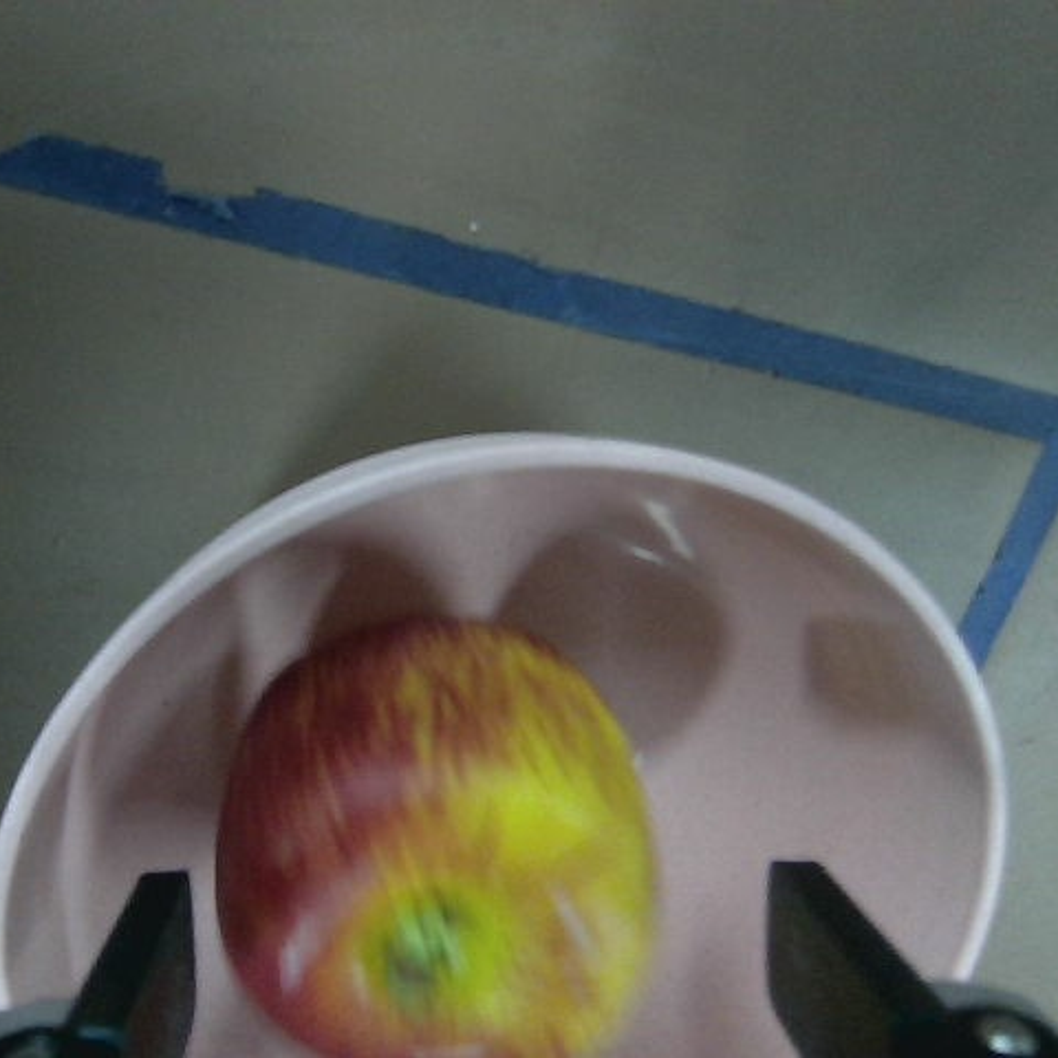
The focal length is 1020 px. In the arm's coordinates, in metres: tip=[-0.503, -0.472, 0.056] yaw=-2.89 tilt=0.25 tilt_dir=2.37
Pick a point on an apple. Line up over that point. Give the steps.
Apple: pixel (439, 876)
Spot straight below the gripper: (472, 898)
Gap right in the image ≈ -0.007 m
Gap up in the image ≈ 0.012 m
Image right, in the arm's axes = (cos(yaw), sin(yaw)) = (cos(-2.89), sin(-2.89)) = (-0.969, -0.249)
Image up, in the arm's axes = (-sin(yaw), cos(yaw)) = (0.249, -0.969)
Move = gap right · image right + gap up · image up = -0.007 · (-0.969, -0.249) + 0.012 · (0.249, -0.969) = (0.010, -0.010) m
Target = tip + move = (-0.503, -0.472) + (0.010, -0.010) = (-0.493, -0.482) m
Distance to move = √(0.010² + (-0.010)²) = 0.014 m
Lined up before moving (within 0.02 m)? 0.014 < 0.02, so yes
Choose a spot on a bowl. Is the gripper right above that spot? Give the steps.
Bowl: pixel (796, 695)
Spot straight below the gripper: (472, 898)
Gap right in the image ≈ 0.067 m
Gap up in the image ≈ 0.018 m
Image right, in the arm's axes = (cos(yaw), sin(yaw)) = (cos(-2.89), sin(-2.89)) = (-0.969, -0.249)
Image up, in the arm's axes = (-sin(yaw), cos(yaw)) = (0.249, -0.969)
Move = gap right · image right + gap up · image up = 0.067 · (-0.969, -0.249) + 0.018 · (0.249, -0.969) = (-0.060, -0.034) m
Target = tip + move = (-0.503, -0.472) + (-0.060, -0.034) = (-0.563, -0.506) m
Distance to move = √((-0.060)² + (-0.034)²) = 0.069 m
Lined up (within 0.02 m)? 0.069 ≥ 0.02, so no
